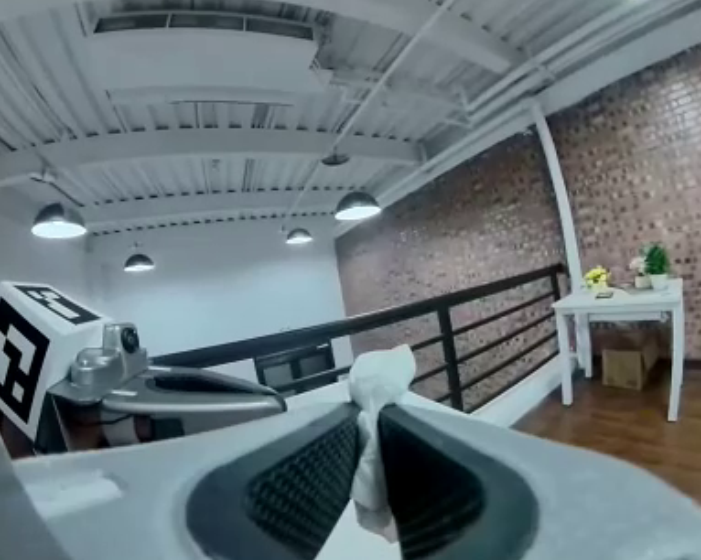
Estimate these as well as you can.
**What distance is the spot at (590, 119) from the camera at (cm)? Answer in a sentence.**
The camera is separated from the spot at (590, 119) by 172.4 cm.

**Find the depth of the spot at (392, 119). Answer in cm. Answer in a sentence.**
The spot at (392, 119) appears at a camera distance of 314.4 cm.

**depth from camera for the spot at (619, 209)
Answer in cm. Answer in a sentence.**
From where the picture was taken, the spot at (619, 209) is about 169.1 cm away.

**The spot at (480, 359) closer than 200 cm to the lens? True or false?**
False.

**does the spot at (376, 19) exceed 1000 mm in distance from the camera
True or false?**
True.

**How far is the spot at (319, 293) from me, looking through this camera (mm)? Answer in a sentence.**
The spot at (319, 293) lies at roughly 6562 mm from the camera.

